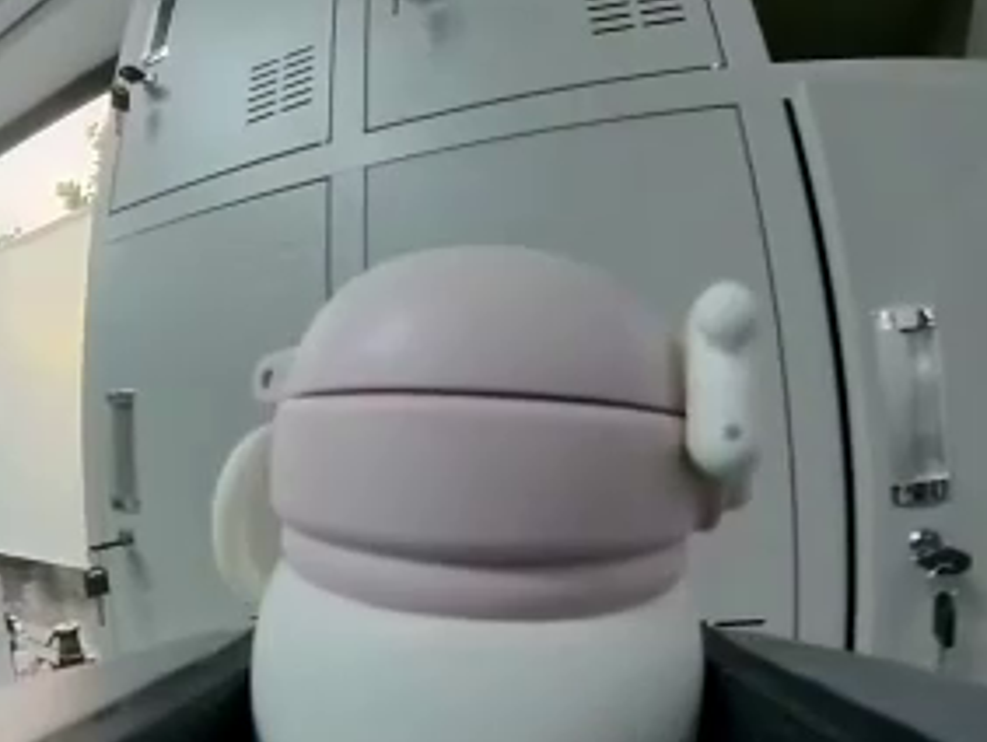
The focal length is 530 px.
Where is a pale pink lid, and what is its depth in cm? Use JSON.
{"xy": [477, 467], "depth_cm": 5.3}
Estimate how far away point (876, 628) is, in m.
0.237
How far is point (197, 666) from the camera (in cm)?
6.3
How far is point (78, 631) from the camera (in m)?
1.304
